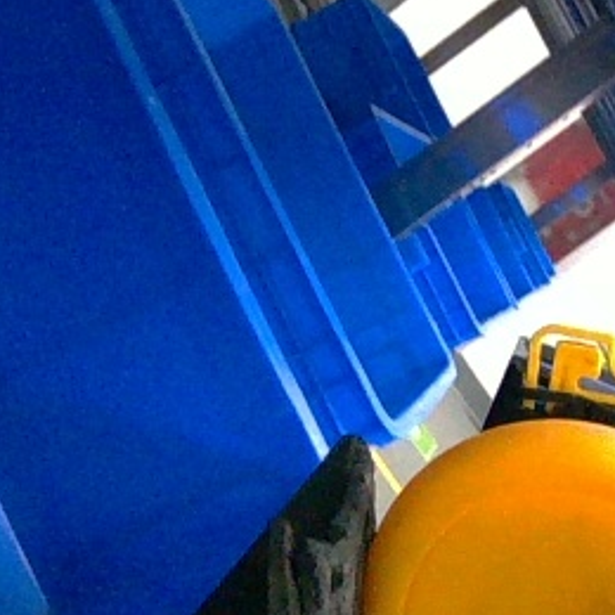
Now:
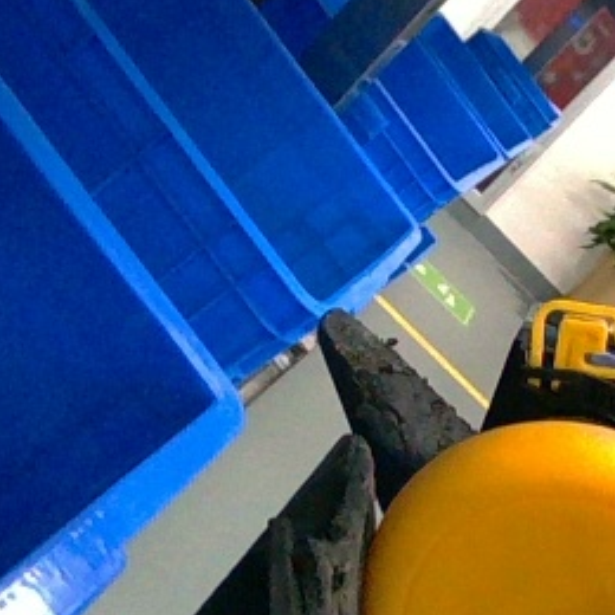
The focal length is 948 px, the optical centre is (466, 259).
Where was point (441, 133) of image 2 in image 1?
[468, 277]
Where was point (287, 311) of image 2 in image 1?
[362, 422]
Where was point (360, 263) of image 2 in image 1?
[405, 386]
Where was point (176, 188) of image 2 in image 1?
[286, 299]
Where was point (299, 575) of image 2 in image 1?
on the gripper
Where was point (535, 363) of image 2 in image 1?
moved
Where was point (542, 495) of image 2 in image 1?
moved
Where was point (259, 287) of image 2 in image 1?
[340, 398]
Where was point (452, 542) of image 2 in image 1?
moved
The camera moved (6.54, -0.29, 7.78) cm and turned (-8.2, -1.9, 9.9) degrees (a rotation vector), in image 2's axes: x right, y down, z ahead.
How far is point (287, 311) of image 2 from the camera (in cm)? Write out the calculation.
Same point in image 1: (362, 422)
Lens distortion: small
With the camera's turn undone = (362, 422) rotated by (8.2, 1.9, -9.9) degrees = (412, 298)
Disparity in x = 412 - 287 = 125 px
Pixels from centre = 412 - 466 = -54 px
Depth = (focal length × move right - pixels from centre × move ahead) / disparity = (948 × 6.54 - (-54) × 7.78) / 125 = (6199.92 - (-420.12)) / 125 = 6620.04 / 125 = 53.0 cm
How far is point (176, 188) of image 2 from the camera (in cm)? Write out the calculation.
Same point in image 1: (286, 299)
Lens distortion: small
With the camera's turn undone = (286, 299) rotated by (8.2, 1.9, -9.9) degrees = (316, 191)
Disparity in x = 316 - 176 = 140 px
Pixels from centre = 316 - 466 = -150 px
Depth = (focal length × move right - pixels from centre × move ahead) / disparity = (948 × 6.54 - (-150) × 7.78) / 140 = (6199.92 - (-1167)) / 140 = 7366.92 / 140 = 52.6 cm
